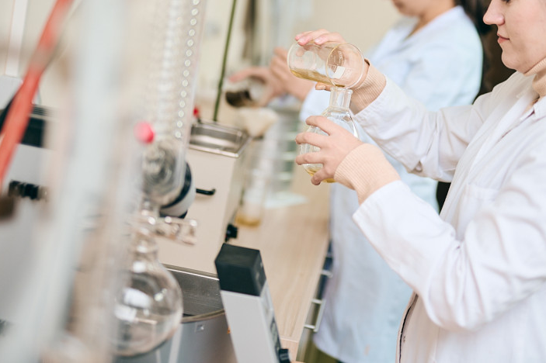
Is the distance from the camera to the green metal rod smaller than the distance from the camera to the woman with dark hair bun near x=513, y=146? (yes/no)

No

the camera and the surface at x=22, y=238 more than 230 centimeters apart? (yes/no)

No

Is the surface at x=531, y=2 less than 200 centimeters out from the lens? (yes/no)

Yes

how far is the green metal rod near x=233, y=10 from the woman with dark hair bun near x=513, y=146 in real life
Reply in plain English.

I get 87 centimeters.

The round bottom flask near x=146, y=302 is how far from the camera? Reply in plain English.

Maybe 125 centimeters.

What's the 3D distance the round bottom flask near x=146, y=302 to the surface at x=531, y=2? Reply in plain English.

I get 80 centimeters.

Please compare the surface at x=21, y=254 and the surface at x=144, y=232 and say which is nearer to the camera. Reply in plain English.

The surface at x=144, y=232 is closer to the camera.

